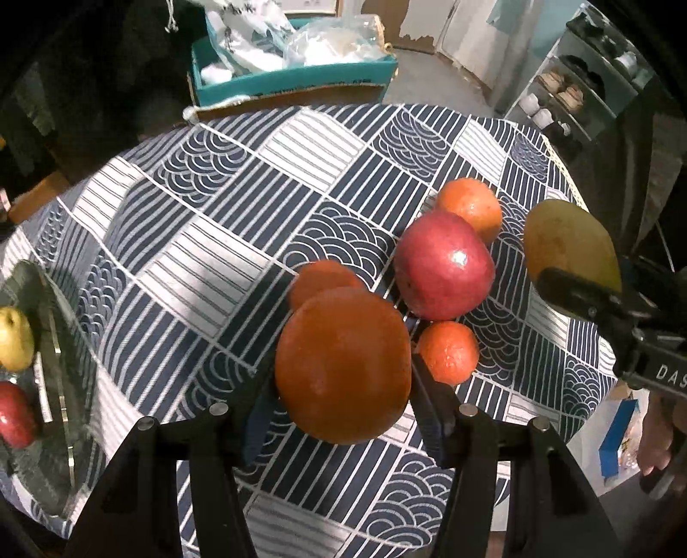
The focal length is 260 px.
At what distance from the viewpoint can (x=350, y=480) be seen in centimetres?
14.2

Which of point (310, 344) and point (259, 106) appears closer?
point (310, 344)

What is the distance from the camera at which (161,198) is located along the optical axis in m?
0.172

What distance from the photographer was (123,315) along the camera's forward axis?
0.136 m

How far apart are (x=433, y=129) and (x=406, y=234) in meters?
0.179

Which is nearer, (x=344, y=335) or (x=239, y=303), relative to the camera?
(x=344, y=335)

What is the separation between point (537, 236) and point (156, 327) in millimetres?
241

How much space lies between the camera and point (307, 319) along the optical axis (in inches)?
3.57

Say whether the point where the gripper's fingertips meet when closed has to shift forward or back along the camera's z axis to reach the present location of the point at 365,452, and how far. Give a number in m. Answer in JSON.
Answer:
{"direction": "forward", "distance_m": 0.022}

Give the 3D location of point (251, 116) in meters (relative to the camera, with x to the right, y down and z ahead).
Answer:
(-0.086, -0.165, 0.202)

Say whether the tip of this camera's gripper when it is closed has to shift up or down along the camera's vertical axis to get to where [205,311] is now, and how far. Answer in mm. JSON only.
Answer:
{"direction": "up", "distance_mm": 20}

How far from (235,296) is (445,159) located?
0.815ft

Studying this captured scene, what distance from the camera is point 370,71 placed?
340 mm

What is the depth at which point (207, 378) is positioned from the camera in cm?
14.8

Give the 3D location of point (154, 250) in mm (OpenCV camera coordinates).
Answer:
(-138, -29, 158)

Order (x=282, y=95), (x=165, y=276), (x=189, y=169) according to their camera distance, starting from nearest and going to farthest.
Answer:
(x=165, y=276) < (x=189, y=169) < (x=282, y=95)

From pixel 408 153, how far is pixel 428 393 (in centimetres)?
23.6

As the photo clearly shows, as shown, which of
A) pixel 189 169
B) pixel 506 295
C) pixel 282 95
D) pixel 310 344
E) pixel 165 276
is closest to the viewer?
pixel 310 344

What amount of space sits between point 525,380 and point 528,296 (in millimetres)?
87

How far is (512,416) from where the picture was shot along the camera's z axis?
0.548 feet

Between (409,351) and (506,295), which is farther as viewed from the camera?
(506,295)

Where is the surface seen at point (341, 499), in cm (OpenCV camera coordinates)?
(0.0, 14.0, 13.5)

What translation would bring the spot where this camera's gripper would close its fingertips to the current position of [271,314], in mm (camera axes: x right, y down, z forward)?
(-48, -18, 45)

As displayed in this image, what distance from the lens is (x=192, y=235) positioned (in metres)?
0.173

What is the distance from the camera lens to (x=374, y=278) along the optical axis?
0.201 meters

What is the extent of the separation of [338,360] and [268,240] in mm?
135

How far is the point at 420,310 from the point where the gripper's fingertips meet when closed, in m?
0.066
